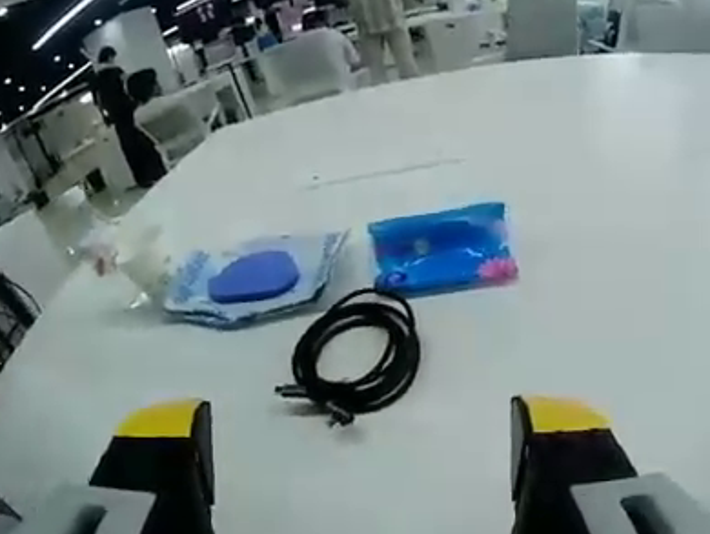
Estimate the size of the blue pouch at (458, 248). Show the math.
Actual span ≈ 12.1 cm
Edges: (377, 262), (507, 240)
Apparent span = √((507 - 377)² + (262 - 240)²) = 132 px
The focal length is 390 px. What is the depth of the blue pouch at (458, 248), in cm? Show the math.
Depth = focal length × actual span / apparent span = 390 × 12.1 / 132 = 35.8 cm
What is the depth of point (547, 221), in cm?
36.5
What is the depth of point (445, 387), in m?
0.252
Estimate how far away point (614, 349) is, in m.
0.225
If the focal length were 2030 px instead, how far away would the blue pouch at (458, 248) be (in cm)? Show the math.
Depth = focal length × actual span / apparent span = 2030 × 12.1 / 132 = 186.1 cm
